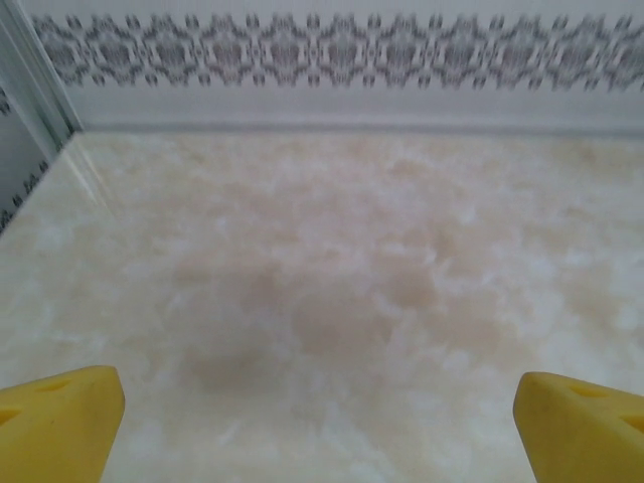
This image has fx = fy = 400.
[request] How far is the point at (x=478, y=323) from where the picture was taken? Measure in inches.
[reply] 11.2 inches.
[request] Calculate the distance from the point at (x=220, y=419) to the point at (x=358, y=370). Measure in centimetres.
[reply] 9.3 centimetres.
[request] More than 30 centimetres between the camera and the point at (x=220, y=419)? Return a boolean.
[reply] False
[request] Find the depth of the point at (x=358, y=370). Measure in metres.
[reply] 0.263 metres.
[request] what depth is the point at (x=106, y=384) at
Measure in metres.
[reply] 0.088 metres.
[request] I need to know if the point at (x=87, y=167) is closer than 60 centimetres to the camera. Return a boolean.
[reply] True
